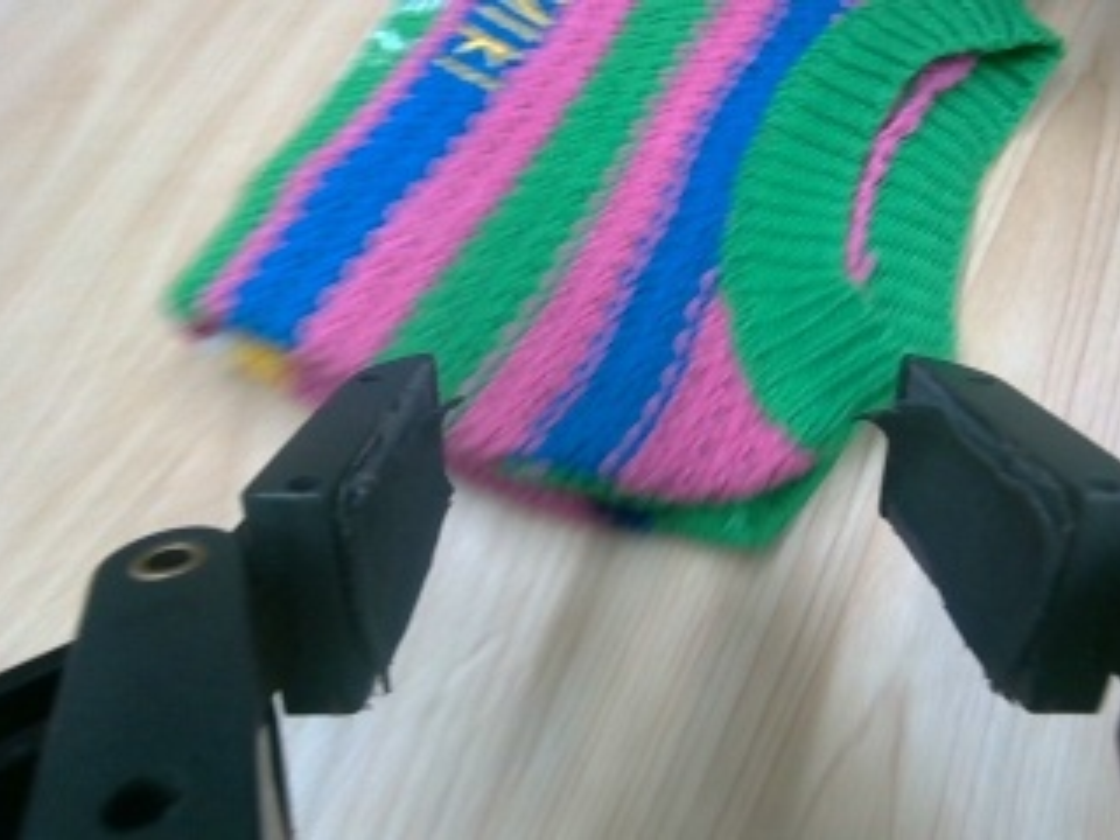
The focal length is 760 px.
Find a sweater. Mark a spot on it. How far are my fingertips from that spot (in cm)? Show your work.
Where the fingertips would meet: at (646, 387), depth: about 10.8 cm
Sweater: at (624, 264), depth: about 15.2 cm
Forward = object depth - fingertip depth = 15.2 - 10.8 = 4.4 cm
Right of the fingertips: about -0.2 cm
Down from the fingertips: about -2.7 cm
Total distance = sqrt(forward^2 + right^2 + down^2) = sqrt(4.4^2 + (-0.2)^2 + (-2.7)^2) = 5.2 cm
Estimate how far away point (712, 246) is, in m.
0.150
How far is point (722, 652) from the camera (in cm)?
13.4
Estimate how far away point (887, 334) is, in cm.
14.2
